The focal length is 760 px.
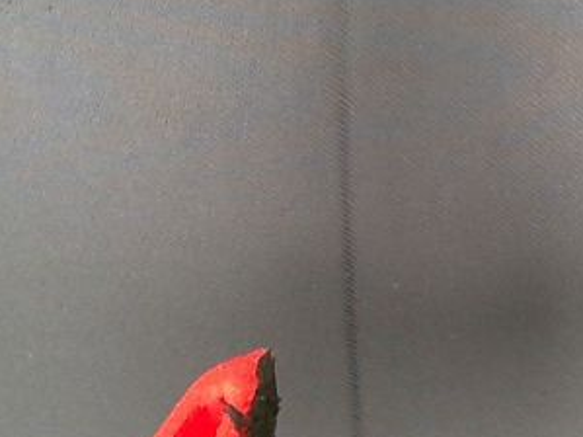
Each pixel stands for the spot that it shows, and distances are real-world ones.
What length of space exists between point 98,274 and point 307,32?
0.265ft

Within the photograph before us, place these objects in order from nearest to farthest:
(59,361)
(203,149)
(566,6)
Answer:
(566,6) → (203,149) → (59,361)

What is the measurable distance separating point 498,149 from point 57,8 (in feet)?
0.344

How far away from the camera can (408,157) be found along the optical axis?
18.1 cm

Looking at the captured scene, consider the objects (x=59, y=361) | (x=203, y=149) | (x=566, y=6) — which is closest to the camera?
(x=566, y=6)

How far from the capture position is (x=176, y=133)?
18.5 centimetres

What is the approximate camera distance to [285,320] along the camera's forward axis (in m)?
0.200

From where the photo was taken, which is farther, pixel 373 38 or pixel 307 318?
pixel 307 318

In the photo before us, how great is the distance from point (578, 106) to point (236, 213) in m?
0.086

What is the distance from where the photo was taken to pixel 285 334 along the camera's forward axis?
202 mm

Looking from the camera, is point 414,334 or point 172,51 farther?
point 414,334

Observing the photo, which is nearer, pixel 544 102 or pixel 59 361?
pixel 544 102

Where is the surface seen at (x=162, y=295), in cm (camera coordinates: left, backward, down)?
(3.2, -20.1, 1.9)

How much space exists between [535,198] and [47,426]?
0.473 feet

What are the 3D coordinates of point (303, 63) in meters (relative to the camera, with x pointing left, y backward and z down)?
(-0.003, -0.176, -0.035)

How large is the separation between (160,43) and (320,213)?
54 mm

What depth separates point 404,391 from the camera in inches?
8.07

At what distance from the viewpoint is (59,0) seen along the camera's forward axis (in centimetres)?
17.7

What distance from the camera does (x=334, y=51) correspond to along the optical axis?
0.570 feet

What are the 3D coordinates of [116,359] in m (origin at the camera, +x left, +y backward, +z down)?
(0.045, -0.210, 0.037)

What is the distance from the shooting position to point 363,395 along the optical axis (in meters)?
0.207

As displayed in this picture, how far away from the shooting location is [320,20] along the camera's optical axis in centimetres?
17.2
